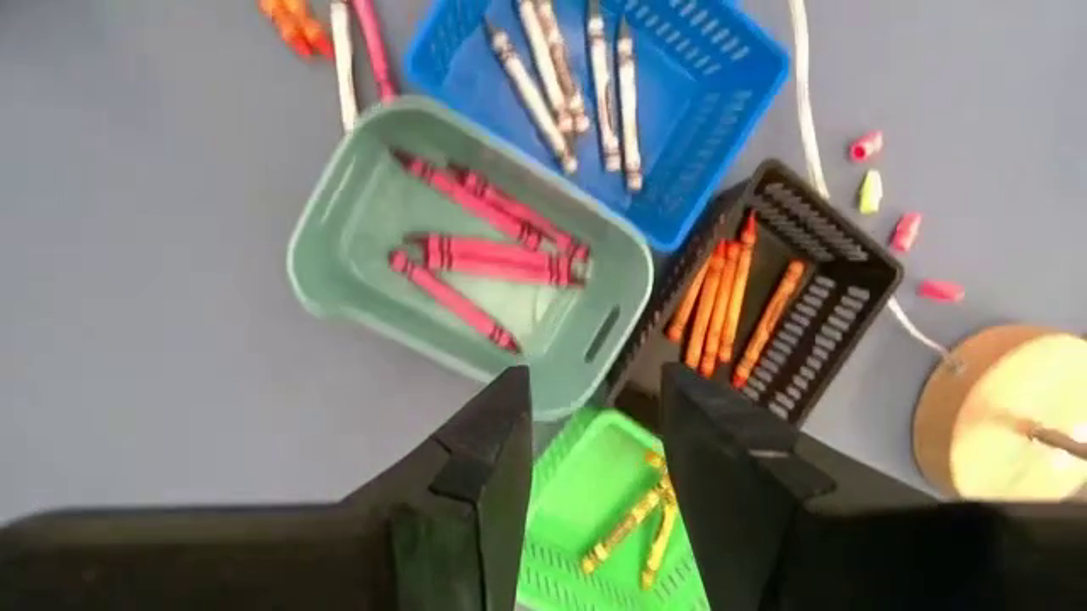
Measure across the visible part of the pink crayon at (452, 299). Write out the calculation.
Actual span ≈ 8.8 cm
Edges: (391, 255), (521, 350)
Span in the image = sqrt((521 - 391)^2 + (350 - 255)^2) = 161 px
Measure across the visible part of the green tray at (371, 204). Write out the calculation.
Actual span ≈ 15.7 cm
Edges: (321, 180), (624, 341)
Span in the image = sqrt((624 - 321)^2 + (341 - 180)^2) = 343 px
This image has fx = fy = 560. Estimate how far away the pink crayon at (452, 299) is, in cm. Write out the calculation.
Depth = focal length * actual span / span in the image = 560 * 8.8 / 161 = 30.6 cm
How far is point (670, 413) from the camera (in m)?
0.097
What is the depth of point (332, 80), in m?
0.277
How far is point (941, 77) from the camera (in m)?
0.345
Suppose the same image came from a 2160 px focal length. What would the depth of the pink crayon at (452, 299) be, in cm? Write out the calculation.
Depth = focal length * actual span / span in the image = 2160 * 8.8 / 161 = 118.1 cm
